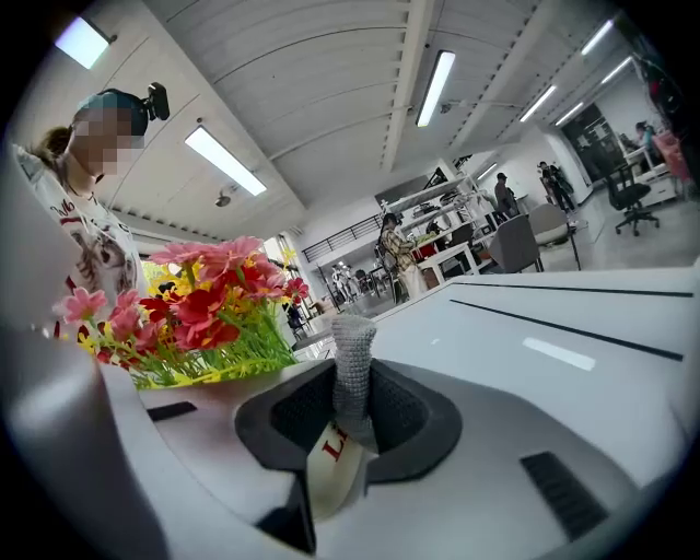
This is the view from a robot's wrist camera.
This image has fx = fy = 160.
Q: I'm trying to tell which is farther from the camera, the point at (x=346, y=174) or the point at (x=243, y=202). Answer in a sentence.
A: When the point at (x=346, y=174) and the point at (x=243, y=202) are compared by camera distance, the farther is the point at (x=346, y=174).
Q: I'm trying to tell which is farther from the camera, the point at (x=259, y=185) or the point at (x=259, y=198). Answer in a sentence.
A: When the point at (x=259, y=185) and the point at (x=259, y=198) are compared by camera distance, the farther is the point at (x=259, y=198).
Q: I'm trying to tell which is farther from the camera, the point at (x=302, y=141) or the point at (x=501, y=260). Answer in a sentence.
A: When the point at (x=302, y=141) and the point at (x=501, y=260) are compared by camera distance, the farther is the point at (x=302, y=141).
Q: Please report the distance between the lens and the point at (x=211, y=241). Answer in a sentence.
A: The range from the camera to the point at (x=211, y=241) is 2.67 metres.
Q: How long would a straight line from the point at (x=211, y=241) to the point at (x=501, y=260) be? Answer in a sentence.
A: As the crow flies, the point at (x=211, y=241) to the point at (x=501, y=260) is 4.39 metres.
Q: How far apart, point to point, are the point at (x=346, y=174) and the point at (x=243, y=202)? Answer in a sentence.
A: The real-world distance between the point at (x=346, y=174) and the point at (x=243, y=202) is approximately 2.04 metres.
